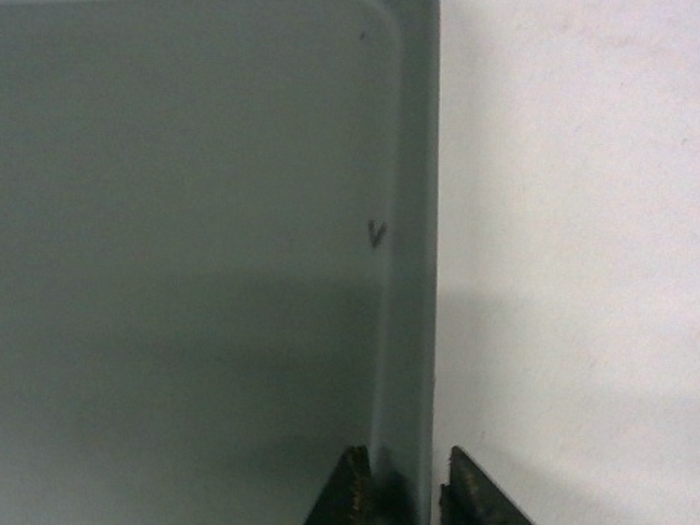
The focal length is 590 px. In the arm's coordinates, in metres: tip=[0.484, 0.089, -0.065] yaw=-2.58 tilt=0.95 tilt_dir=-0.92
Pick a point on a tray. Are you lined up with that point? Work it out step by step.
Tray: at (148, 188)
Going straight down, the gripper lands at: (398, 470)
Error right in the picture ≈ -0.057 m
Error up in the picture ≈ 0.064 m
Picture right, in the arm's axes = (cos(yaw), sin(yaw)) = (cos(-2.58), sin(-2.58)) = (-0.846, -0.533)
Picture up, in the arm's axes = (-sin(yaw), cos(yaw)) = (0.533, -0.846)
Move = error right · picture right + error up · picture up = -0.057 · (-0.846, -0.533) + 0.064 · (0.533, -0.846) = (0.082, -0.024) m
Target = tip + move = (0.484, 0.089) + (0.082, -0.024) = (0.566, 0.065) m
Distance to move = √(0.082² + (-0.024)²) = 0.085 m
Lined up (within 0.02 m)? 0.085 ≥ 0.02, so no
